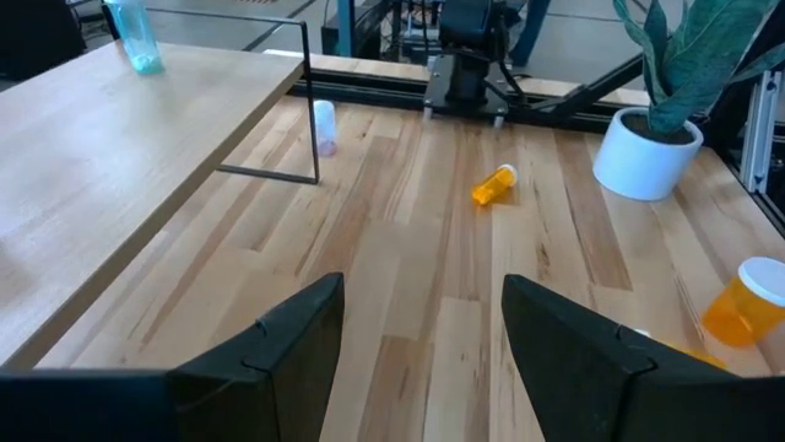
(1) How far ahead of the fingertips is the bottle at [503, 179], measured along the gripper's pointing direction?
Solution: Around 36.2 cm.
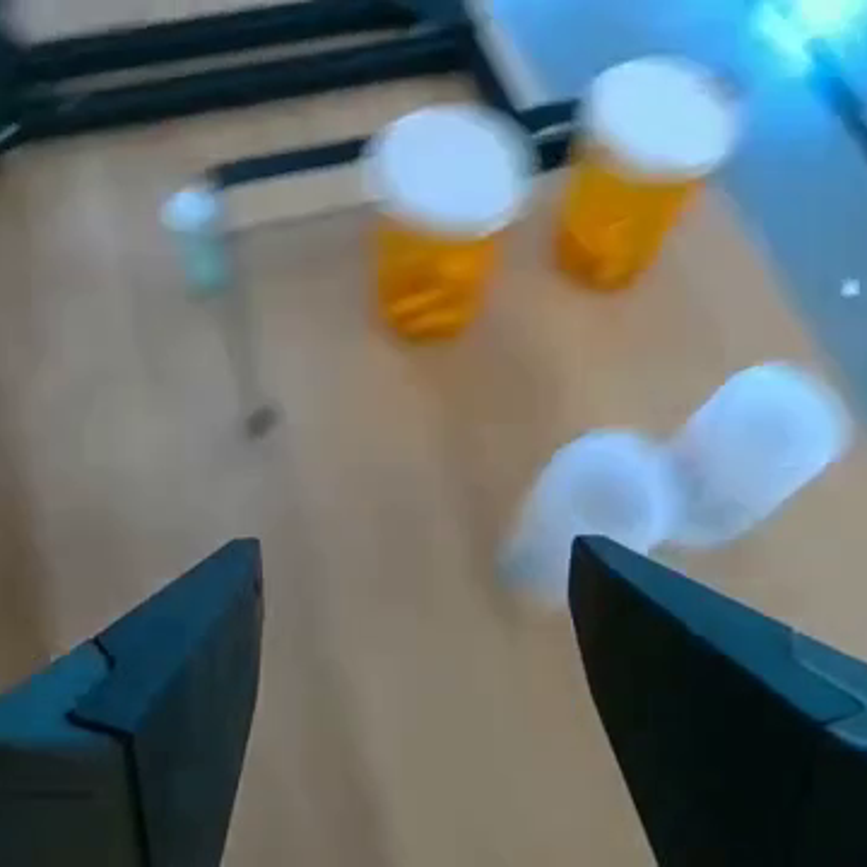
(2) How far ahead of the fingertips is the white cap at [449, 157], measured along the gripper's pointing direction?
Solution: Around 14.1 cm.
